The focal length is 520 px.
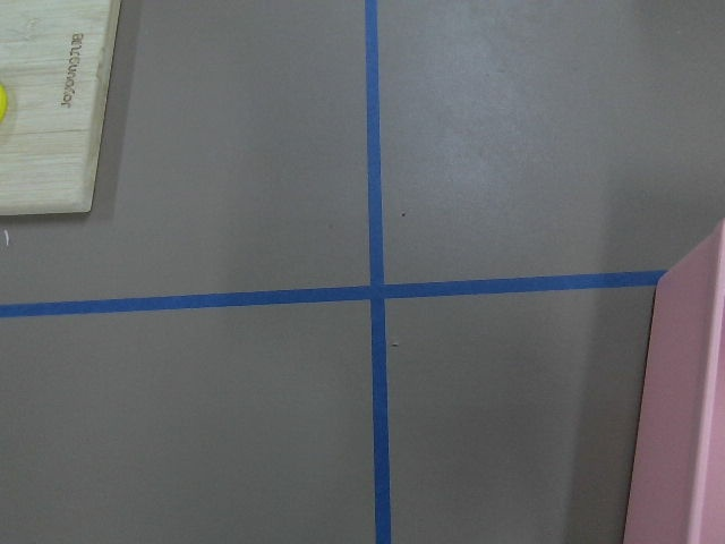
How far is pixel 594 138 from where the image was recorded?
38.0cm

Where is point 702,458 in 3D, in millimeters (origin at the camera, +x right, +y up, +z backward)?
(154, -86, -237)

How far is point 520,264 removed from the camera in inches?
14.39

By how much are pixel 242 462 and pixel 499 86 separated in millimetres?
332

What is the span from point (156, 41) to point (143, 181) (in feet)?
0.425

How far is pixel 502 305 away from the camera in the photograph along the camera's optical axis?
360 millimetres

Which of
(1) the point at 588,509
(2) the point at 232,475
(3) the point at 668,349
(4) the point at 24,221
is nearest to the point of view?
(3) the point at 668,349

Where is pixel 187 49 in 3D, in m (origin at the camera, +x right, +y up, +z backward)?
(-0.149, 0.187, -0.443)

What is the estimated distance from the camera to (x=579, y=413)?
0.339 m

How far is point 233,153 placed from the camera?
1.357 ft

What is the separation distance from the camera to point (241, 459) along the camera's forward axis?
1.176ft

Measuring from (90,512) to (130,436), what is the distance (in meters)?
0.057

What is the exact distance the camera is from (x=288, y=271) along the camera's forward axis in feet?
1.266

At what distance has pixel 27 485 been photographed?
1.222ft

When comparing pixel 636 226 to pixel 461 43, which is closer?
pixel 636 226

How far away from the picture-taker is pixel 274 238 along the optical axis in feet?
1.289

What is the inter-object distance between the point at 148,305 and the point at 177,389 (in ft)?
0.221

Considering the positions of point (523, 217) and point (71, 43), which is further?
point (71, 43)

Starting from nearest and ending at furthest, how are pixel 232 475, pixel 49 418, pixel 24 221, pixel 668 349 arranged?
pixel 668 349 → pixel 232 475 → pixel 49 418 → pixel 24 221

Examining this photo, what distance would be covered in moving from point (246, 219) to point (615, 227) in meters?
0.267

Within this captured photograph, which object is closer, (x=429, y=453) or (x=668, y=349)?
(x=668, y=349)

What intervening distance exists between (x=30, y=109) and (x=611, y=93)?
45.9cm

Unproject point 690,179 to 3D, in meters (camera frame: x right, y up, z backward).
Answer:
(0.228, 0.063, -0.364)
